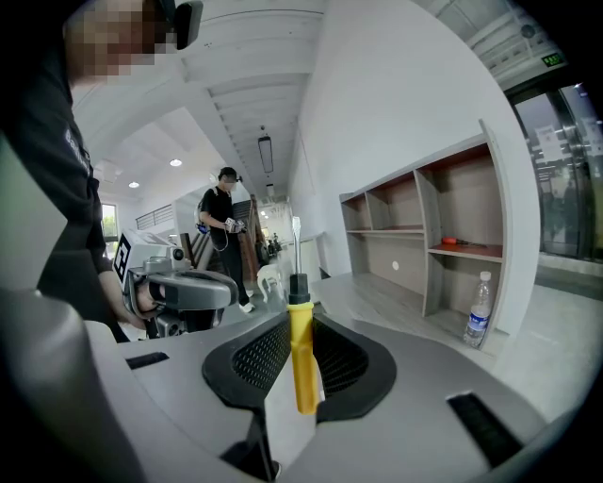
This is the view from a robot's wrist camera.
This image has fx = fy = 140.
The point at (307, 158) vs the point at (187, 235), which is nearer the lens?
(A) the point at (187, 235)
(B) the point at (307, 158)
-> (B) the point at (307, 158)
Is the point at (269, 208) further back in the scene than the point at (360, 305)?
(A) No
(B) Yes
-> (B) Yes
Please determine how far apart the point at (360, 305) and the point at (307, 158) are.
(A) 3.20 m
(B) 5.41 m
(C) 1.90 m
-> (C) 1.90 m
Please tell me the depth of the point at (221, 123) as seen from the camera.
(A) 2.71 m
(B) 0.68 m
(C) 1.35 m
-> (C) 1.35 m
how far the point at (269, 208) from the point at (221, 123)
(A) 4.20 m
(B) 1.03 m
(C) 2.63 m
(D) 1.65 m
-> (C) 2.63 m
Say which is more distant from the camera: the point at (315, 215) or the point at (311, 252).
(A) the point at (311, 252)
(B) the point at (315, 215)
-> (B) the point at (315, 215)
